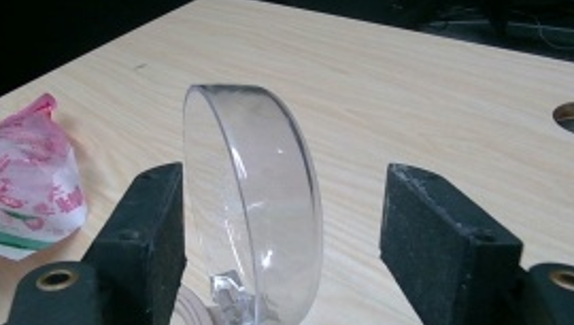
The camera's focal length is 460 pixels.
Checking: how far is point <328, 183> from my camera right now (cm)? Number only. 35.9
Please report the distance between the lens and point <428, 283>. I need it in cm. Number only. 8.6
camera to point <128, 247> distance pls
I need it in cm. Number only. 6.8
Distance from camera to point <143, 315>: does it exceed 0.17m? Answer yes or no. no
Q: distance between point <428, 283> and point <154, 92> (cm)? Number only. 46.0
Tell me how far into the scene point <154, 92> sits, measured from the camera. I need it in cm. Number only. 50.0
